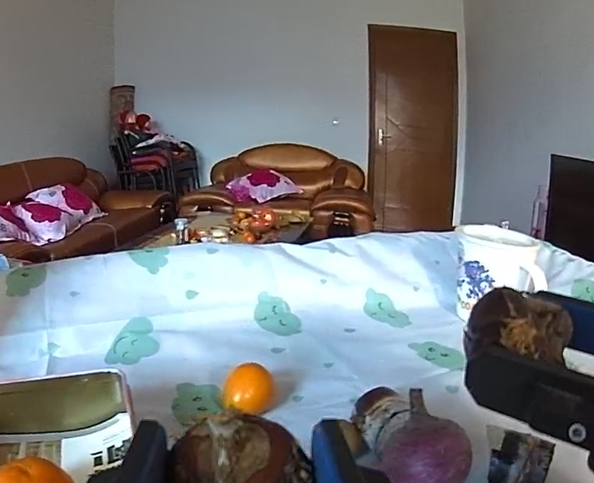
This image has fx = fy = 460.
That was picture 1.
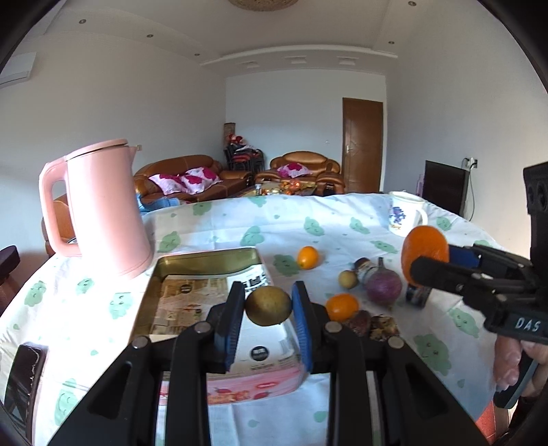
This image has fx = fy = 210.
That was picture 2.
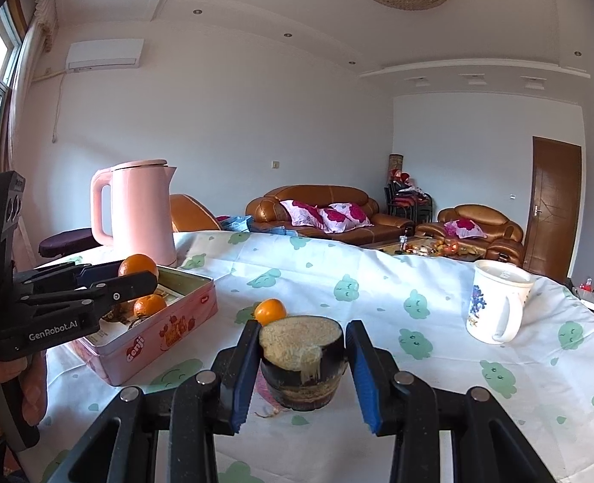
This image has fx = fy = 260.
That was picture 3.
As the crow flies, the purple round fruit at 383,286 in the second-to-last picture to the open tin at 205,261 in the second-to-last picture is 0.25 metres.
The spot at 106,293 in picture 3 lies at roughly 0.14 metres from the camera.
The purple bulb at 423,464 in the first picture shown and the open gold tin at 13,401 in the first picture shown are 0.25 metres apart.
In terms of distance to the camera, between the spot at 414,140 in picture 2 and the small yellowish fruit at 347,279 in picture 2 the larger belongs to the spot at 414,140 in picture 2.
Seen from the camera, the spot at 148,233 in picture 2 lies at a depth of 0.41 metres.
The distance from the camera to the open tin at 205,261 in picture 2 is 0.30 metres.
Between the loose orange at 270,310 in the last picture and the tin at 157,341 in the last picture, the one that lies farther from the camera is the loose orange.
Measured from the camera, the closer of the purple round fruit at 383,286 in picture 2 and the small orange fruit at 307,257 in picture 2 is the purple round fruit.
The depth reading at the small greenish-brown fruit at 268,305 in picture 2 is 0.11 metres.
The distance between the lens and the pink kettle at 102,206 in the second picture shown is 0.24 metres.
